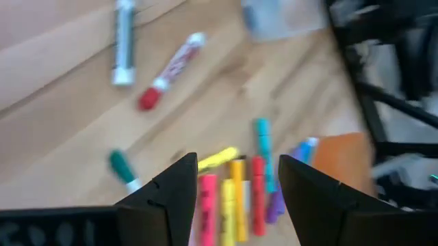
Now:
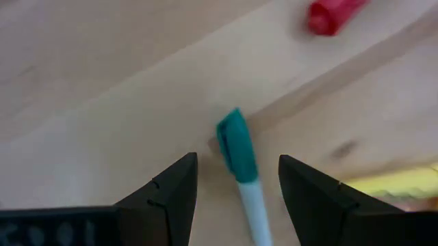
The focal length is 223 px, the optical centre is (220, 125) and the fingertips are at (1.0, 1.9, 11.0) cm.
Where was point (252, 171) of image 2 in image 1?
[132, 176]
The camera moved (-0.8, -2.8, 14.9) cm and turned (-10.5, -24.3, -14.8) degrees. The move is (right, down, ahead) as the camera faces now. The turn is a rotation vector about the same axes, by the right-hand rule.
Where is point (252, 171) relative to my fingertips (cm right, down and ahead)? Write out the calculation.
In image 1: (132, 176)
Lens distortion: small
Corrected for the turn = (132, 176) rotated by (10.5, 24.3, 14.8) degrees = (227, 122)
Parallax in y = 122 - 171 = -49 px
Pixels from centre = 122 - 125 = -3 px
Depth = (focal length * move down - pixels from centre * move ahead) / parallax = (223 * (-2.8) - (-3) * 14.9) / (-49) = (-624.4 - (-44.7)) / (-49) = -579.7 / (-49) = 11.8 cm
Right of the camera = (x - centre x) * depth / focal length = (252 - 220) * 11.8 / 223 = 1.7 cm
Down from the camera = (y - centre y) * depth / focal length = (171 - 125) * 11.8 / 223 = 2.4 cm
From the fingertips = (right, down, depth) - fingertips = (1.7, 2.4, 11.8) - (1.0, 1.9, 11.0) = (0.7, 0.5, 0.8) cm
Would the fingertips close on that exact spot? maybe
